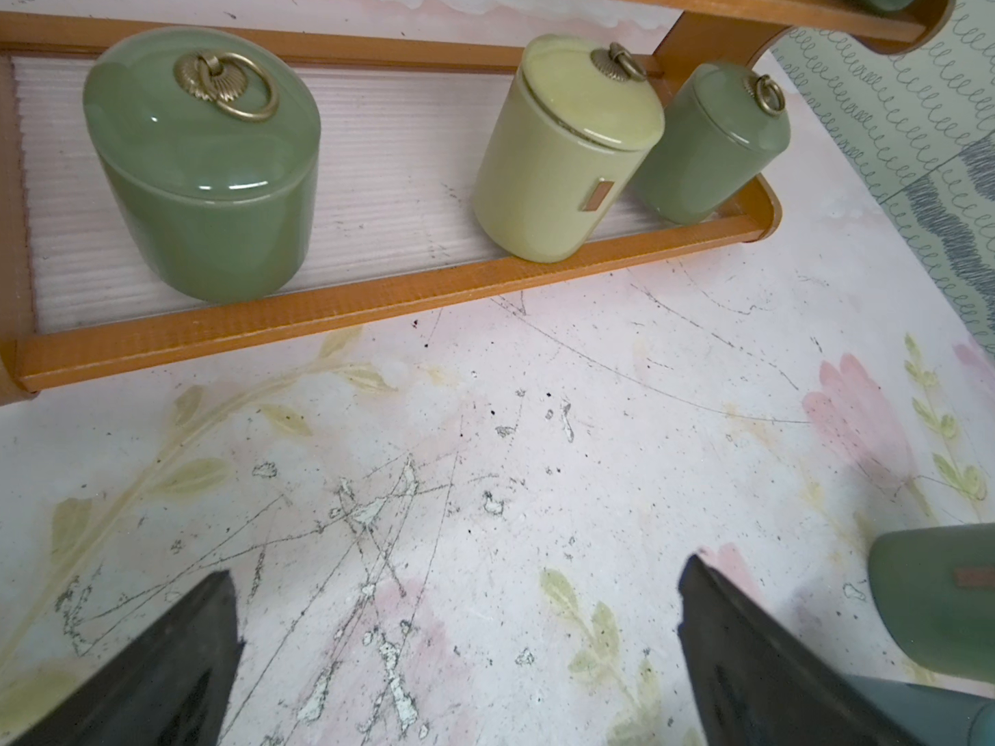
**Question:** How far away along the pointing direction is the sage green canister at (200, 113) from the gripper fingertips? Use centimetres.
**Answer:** 10.1 centimetres

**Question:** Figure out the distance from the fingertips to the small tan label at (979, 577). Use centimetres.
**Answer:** 33.9 centimetres

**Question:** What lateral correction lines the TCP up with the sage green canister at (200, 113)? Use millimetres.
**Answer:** 84 millimetres left

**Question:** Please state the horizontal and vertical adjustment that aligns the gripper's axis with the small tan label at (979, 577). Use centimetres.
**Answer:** 28.8 centimetres right; 14.0 centimetres down

